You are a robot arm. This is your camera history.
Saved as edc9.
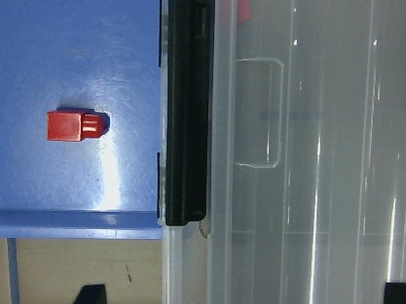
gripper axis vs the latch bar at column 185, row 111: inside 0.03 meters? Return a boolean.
false

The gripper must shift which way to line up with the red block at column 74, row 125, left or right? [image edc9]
left

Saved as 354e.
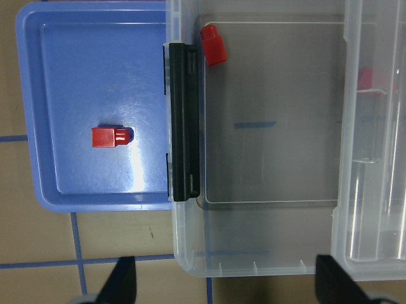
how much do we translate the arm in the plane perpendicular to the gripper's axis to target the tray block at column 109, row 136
left by 0.167 meters, up by 0.051 meters

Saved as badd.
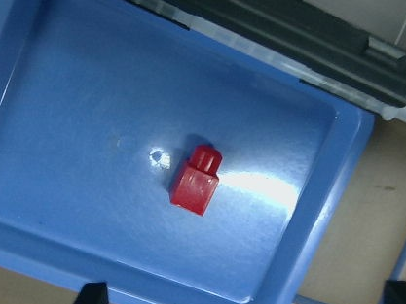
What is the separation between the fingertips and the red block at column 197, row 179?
around 0.231 meters

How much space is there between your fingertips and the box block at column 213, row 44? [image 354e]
around 0.366 meters

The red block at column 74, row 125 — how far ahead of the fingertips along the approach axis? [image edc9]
around 0.331 meters

